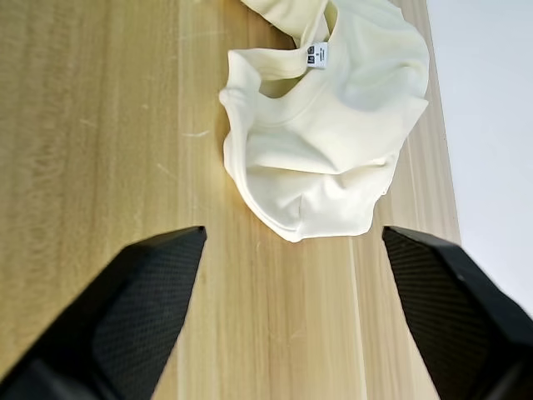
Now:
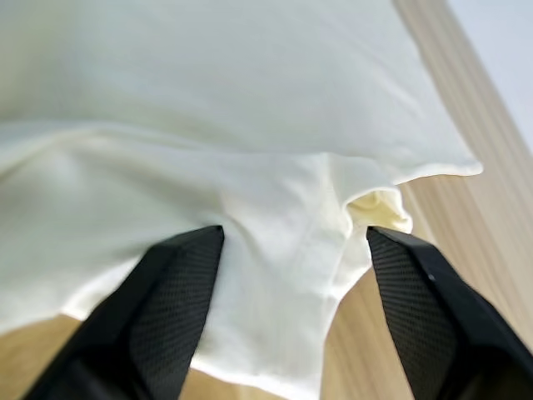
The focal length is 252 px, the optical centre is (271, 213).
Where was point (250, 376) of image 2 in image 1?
out of view
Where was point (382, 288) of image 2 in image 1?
on the gripper
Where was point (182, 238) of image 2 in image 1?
on the gripper
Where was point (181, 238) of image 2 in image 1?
on the gripper
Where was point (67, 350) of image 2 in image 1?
on the gripper
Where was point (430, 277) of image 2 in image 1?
on the gripper
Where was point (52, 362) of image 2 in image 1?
on the gripper
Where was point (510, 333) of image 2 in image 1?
on the gripper
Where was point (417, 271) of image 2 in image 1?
on the gripper
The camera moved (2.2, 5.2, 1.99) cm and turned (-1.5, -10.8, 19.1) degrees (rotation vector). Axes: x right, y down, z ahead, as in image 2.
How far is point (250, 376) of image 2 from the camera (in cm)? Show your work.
Match in image 1: out of view, so can't triangulate
Depth by eye: about 9.1 cm
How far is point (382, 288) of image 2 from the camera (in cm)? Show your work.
Match in image 1: it moves with the camera, so can't triangulate
Depth by eye: about 8.7 cm
